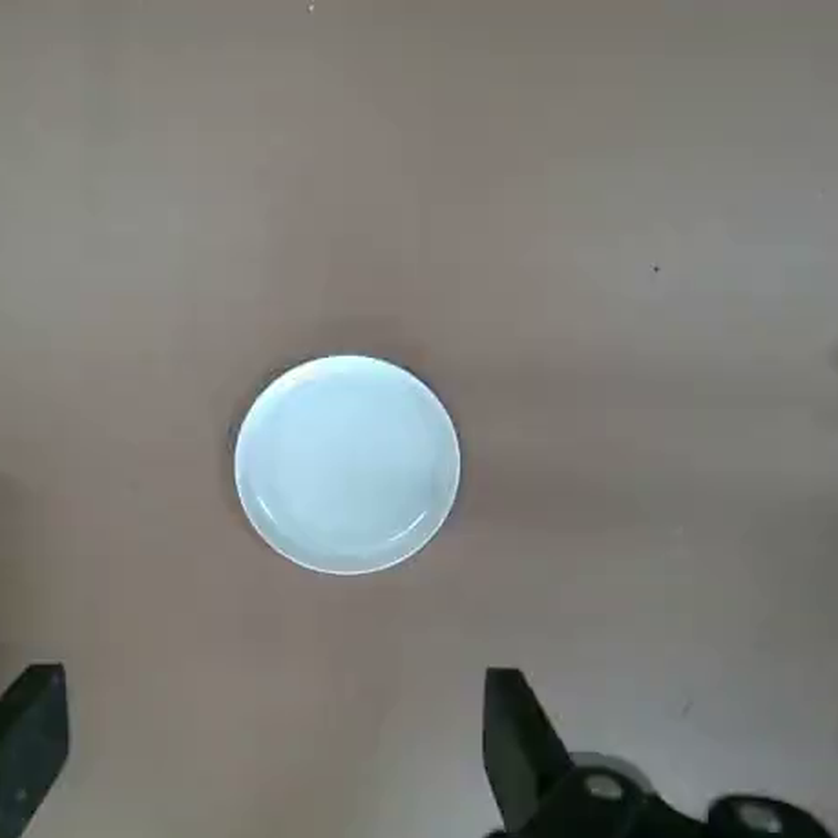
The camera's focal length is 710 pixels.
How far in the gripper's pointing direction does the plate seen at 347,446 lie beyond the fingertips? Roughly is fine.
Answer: 44 centimetres
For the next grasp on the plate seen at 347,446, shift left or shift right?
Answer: right
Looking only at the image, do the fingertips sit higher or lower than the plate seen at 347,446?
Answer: lower
